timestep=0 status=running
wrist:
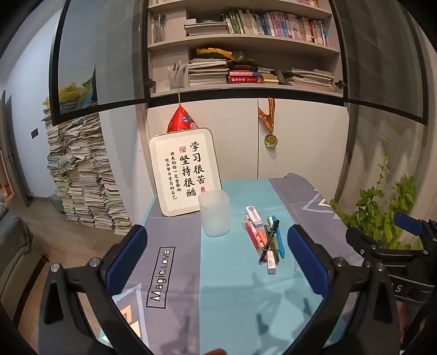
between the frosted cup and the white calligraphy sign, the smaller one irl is the frosted cup.
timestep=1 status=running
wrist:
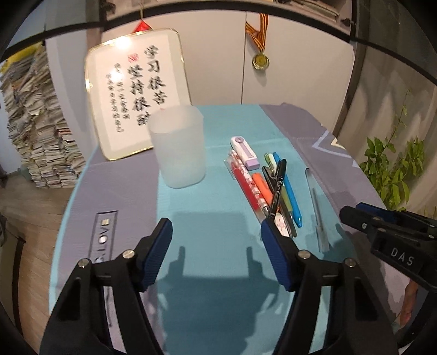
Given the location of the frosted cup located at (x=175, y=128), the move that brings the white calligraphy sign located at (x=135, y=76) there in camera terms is 0.105 m to the right, 0.131 m down and 0.064 m back.
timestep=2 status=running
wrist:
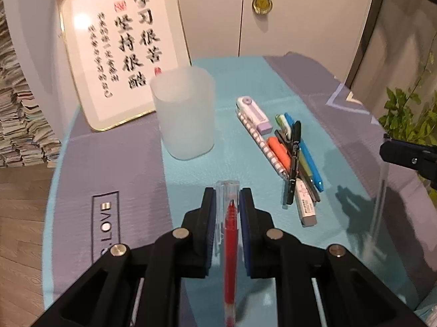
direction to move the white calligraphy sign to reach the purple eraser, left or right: right
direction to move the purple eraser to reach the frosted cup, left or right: left
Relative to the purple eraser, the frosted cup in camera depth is closer.
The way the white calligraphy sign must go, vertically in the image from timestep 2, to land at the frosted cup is down.
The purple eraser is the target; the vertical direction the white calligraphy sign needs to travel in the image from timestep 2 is down.
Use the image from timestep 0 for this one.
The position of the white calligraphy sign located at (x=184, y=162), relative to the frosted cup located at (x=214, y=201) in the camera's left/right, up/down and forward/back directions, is 0.092 m to the left, 0.100 m up and 0.108 m forward.
